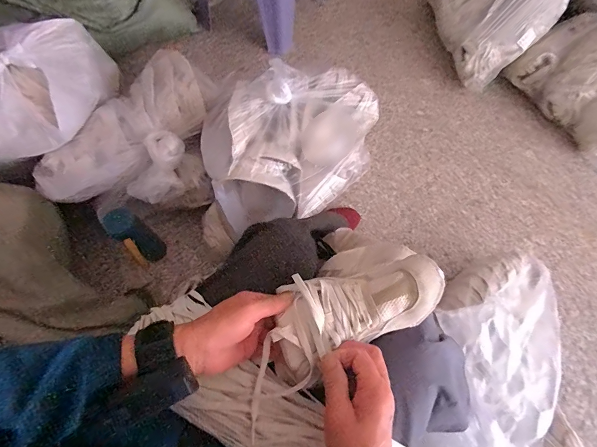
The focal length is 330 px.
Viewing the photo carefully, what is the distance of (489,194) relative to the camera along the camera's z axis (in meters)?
0.966

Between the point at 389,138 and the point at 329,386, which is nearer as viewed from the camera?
the point at 329,386

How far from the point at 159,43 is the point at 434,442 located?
129.6cm

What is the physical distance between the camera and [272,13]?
1081 mm

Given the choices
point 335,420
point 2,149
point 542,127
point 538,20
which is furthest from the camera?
point 542,127

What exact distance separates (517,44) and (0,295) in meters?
1.439

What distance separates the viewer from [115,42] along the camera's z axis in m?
0.996

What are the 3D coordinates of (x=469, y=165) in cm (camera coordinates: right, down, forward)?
(51.7, -17.7, 100.4)

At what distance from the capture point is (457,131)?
104.5cm

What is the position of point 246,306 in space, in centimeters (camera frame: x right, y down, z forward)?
(-5.6, 9.0, 35.6)

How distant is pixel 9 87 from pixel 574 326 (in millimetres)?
1393

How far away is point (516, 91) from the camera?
3.711ft

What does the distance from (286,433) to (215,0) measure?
125.9cm

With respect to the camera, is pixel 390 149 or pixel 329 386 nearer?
pixel 329 386

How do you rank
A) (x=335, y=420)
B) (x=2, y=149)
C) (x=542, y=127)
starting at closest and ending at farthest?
(x=335, y=420) < (x=2, y=149) < (x=542, y=127)

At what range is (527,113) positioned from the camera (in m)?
1.092

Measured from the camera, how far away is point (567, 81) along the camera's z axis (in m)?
0.964

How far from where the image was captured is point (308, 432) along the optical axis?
1.124 feet

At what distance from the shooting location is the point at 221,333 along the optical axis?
338mm

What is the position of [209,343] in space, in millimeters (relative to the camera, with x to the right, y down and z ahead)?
(-89, 121, 334)

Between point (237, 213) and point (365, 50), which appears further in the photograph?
point (365, 50)

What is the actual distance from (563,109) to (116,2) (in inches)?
52.21

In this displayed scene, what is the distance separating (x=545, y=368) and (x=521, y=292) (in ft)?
0.511
